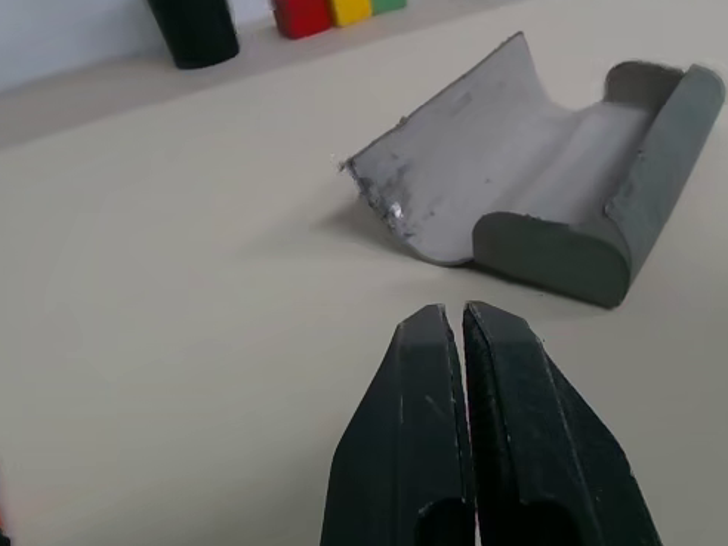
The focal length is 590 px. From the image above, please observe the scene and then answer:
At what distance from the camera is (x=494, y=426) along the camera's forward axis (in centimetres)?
6.7

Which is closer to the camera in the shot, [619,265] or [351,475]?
[351,475]

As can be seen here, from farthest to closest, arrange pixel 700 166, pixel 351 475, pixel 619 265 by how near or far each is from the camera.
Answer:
pixel 700 166 → pixel 619 265 → pixel 351 475

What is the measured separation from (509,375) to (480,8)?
0.511 m

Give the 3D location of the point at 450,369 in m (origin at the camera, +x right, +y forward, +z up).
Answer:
(0.011, 0.074, -0.012)

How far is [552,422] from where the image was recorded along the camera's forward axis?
0.066 m

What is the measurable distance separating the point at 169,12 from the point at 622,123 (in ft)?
1.250

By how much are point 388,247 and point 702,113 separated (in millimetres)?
145

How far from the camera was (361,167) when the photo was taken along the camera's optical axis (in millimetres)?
223

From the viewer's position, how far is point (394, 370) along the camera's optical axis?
76 mm

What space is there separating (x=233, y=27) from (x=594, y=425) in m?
0.530

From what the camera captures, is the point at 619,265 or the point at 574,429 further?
the point at 619,265

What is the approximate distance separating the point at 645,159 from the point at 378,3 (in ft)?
1.398

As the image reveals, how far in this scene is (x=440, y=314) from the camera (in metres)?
0.089

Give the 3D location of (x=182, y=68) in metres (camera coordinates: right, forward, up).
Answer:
(-0.158, 0.522, 0.180)

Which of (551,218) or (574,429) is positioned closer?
(574,429)

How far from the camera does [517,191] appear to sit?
25.3 centimetres

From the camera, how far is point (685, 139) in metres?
0.221

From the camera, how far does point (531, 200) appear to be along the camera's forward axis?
244 mm

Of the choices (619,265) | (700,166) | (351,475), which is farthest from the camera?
(700,166)

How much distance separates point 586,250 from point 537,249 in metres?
0.017

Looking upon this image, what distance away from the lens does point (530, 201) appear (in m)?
0.243

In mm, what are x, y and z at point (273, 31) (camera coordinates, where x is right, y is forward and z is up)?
(-87, 569, 234)
